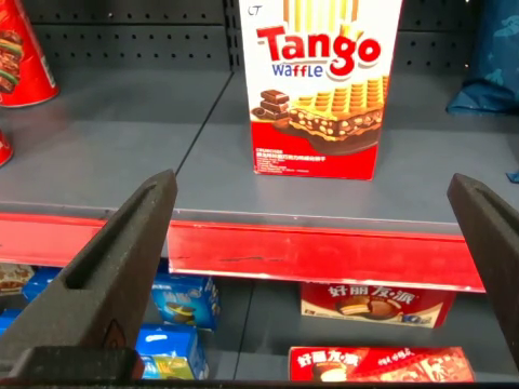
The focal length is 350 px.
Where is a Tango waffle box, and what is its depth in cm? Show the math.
Pixel: (319, 42)
Opposite edges: (248, 89), (387, 89)
Span in the image = 387 − 248 = 139 px
Real span ≈ 10.7 cm
Distance = focal length × real span / span in the image = 350 × 10.7 / 139 = 26.9 cm
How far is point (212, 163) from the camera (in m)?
0.323
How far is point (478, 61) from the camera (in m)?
0.386
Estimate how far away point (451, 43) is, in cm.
47.4
